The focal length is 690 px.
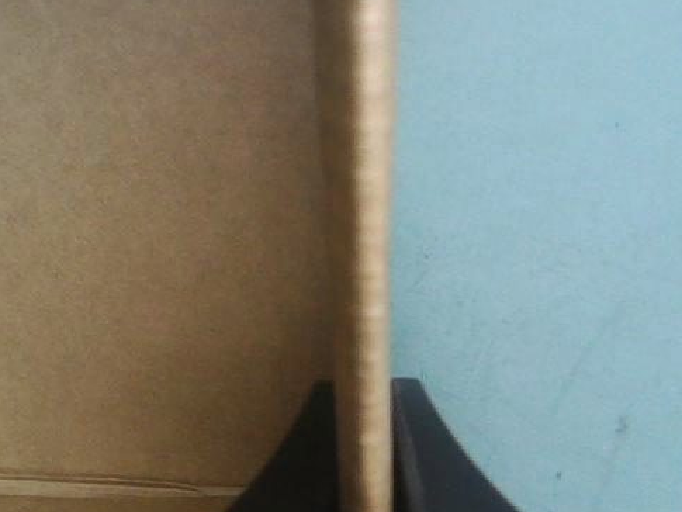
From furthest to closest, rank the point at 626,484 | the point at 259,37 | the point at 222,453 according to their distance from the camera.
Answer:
the point at 626,484, the point at 222,453, the point at 259,37

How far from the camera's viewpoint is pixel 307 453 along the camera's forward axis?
0.09 m

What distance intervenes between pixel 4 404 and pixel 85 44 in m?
0.09

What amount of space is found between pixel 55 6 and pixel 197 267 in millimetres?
64

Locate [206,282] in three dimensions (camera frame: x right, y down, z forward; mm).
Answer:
(-32, 6, 164)

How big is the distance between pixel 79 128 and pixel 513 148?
0.24 m

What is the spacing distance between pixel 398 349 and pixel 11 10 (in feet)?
0.74

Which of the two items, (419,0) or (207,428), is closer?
(207,428)

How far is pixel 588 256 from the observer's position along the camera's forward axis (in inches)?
13.24

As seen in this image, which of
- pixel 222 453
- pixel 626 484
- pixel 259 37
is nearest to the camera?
pixel 259 37

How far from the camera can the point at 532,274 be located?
13.18 inches

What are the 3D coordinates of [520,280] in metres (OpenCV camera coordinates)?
(0.087, 0.012, 0.334)

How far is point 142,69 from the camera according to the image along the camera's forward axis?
0.504 ft

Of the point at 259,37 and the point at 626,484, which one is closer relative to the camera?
the point at 259,37

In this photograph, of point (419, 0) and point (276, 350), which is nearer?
point (276, 350)

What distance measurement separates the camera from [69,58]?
15.4 cm

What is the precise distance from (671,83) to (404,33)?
0.451ft

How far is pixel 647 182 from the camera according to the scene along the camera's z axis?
342mm

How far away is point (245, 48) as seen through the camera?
0.15m

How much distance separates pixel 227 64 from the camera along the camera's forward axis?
0.15 meters

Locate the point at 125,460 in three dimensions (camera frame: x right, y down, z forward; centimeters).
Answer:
(-5.3, 5.1, 17.4)

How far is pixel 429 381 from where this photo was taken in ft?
1.07

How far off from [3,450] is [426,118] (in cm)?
24.2
